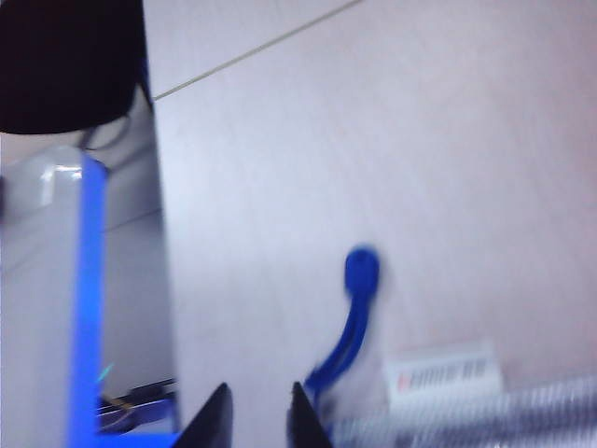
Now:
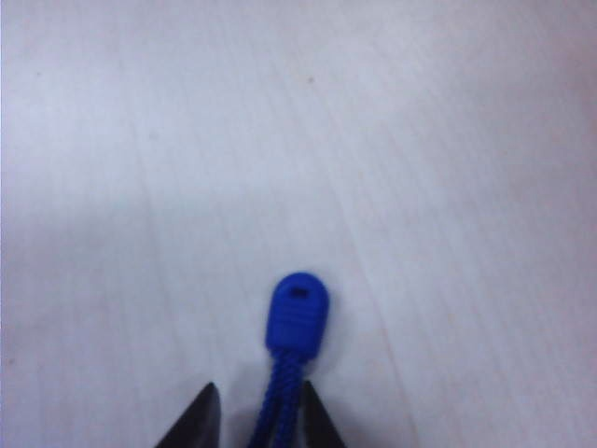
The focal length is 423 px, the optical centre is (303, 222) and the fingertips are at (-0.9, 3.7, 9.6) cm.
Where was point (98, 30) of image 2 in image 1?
[220, 118]
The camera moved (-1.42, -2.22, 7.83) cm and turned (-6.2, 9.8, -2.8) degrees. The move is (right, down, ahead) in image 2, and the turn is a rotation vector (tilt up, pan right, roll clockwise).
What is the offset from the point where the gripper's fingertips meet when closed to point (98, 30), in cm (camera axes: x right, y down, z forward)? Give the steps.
Match in image 1: (220, 118)
Lens distortion: small
Corrected for the turn = (220, 118) rotated by (6.2, -9.8, 2.8) degrees = (144, 55)
Disparity in x = 144 - 98 = 46 px
Pixels from centre = 144 - 303 = -159 px
Depth = (focal length * move right - pixels from centre * move ahead) / disparity = (423 * (-1.42) - (-159) * 7.83) / 46 = (-600.66 - (-1244.97)) / 46 = 644.31 / 46 = 14.0 cm
Right of the camera = (x - centre x) * depth / focal length = (98 - 303) * 14.0 / 423 = -6.8 cm
Down from the camera = (y - centre y) * depth / focal length = (30 - 222) * 14.0 / 423 = -6.4 cm
From the fingertips = (right, down, depth) - fingertips = (-6.8, -6.4, 14.0) - (-0.9, 3.7, 9.6) = (-5.9, -10.1, 4.4) cm
If I closed now, would that point be between the fingertips? no
